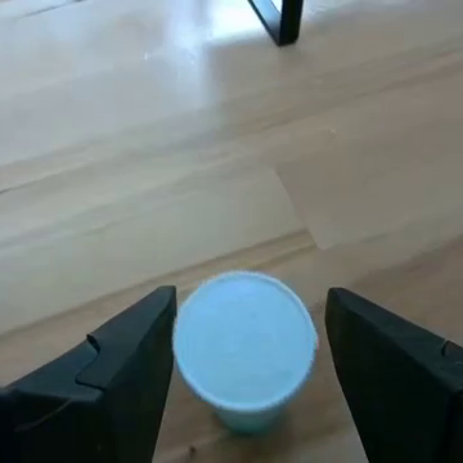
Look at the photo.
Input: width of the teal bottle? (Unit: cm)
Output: ~2.5 centimeters
